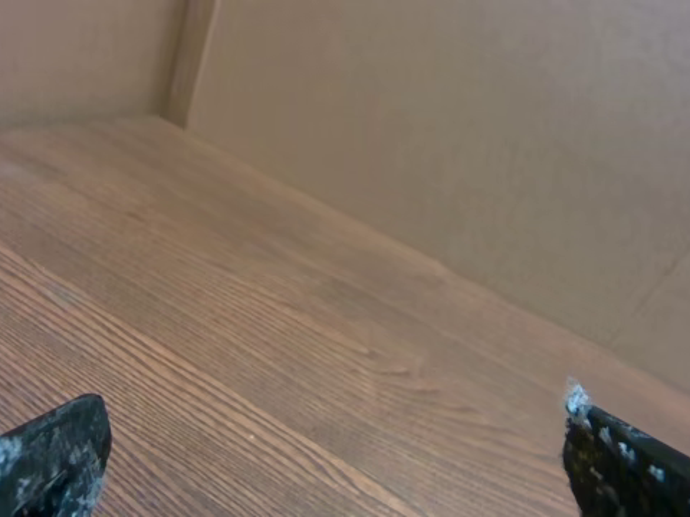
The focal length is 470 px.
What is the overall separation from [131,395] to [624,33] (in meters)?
0.569

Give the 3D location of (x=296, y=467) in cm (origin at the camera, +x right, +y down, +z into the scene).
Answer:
(-3.0, 12.9, 28.8)

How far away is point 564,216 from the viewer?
56.3 cm

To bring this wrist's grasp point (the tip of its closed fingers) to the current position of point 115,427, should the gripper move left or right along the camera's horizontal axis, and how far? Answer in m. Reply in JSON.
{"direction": "left", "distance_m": 0.132}

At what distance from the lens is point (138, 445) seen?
264 mm

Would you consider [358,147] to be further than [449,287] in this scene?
Yes

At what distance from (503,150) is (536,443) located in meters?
0.337

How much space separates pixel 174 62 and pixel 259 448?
0.605 meters

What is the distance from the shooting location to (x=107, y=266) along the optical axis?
384 millimetres

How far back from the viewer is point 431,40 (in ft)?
1.816

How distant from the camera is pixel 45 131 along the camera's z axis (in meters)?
0.548

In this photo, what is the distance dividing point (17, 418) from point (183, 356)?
0.337 ft

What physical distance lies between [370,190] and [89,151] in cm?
34.8

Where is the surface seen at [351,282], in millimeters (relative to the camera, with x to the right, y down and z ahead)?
(7, 25, 503)

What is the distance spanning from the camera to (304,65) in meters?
0.618

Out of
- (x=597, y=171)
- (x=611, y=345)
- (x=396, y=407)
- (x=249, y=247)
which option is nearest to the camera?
(x=396, y=407)

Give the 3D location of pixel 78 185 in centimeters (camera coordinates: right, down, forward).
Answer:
(-27.2, -7.4, 47.3)

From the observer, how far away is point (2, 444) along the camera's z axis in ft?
0.225

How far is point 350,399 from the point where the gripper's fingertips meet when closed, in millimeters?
268

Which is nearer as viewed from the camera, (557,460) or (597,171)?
(557,460)

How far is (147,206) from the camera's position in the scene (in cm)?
48.6

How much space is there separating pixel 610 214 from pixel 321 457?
1.460ft

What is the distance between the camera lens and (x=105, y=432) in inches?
3.72

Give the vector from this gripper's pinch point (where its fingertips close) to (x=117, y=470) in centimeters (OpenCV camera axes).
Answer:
(-12.1, 8.0, 15.3)

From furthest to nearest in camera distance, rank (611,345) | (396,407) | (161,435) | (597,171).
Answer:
(611,345)
(597,171)
(396,407)
(161,435)

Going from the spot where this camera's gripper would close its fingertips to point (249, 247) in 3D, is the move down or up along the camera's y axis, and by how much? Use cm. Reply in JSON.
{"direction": "up", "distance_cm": 4.5}

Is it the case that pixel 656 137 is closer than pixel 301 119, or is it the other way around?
pixel 656 137
